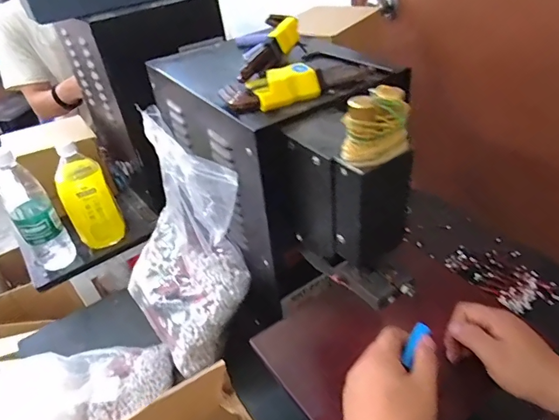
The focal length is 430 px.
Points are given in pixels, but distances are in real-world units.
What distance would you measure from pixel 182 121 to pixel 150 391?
0.37 meters

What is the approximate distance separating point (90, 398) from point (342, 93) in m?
0.51

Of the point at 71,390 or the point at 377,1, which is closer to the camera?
the point at 71,390

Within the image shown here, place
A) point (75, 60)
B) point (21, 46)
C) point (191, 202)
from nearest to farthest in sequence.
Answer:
point (191, 202), point (75, 60), point (21, 46)

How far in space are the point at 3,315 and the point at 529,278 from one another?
131.5 centimetres

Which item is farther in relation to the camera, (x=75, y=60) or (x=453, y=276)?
(x=75, y=60)

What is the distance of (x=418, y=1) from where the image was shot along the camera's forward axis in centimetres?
104.2

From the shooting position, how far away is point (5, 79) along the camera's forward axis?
1.35 meters

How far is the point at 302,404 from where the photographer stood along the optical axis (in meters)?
0.46

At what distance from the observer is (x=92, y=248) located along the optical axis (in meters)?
0.82

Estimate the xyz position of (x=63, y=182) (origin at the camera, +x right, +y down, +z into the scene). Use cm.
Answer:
(-37.8, -4.9, 75.4)

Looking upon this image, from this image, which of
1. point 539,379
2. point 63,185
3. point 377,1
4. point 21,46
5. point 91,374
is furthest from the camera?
point 21,46

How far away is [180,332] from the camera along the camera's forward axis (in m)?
0.59

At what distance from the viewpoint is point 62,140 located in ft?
2.51

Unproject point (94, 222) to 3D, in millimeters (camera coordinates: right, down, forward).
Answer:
(-341, 22, 790)

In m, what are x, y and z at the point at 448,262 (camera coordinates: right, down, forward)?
(0.301, 0.093, 0.753)

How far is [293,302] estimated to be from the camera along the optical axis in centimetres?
59.4

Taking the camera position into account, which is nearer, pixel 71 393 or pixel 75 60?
pixel 71 393

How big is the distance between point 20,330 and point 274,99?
1.04m

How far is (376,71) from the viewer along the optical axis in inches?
19.82

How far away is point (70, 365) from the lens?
613mm

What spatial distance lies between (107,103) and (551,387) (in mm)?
796
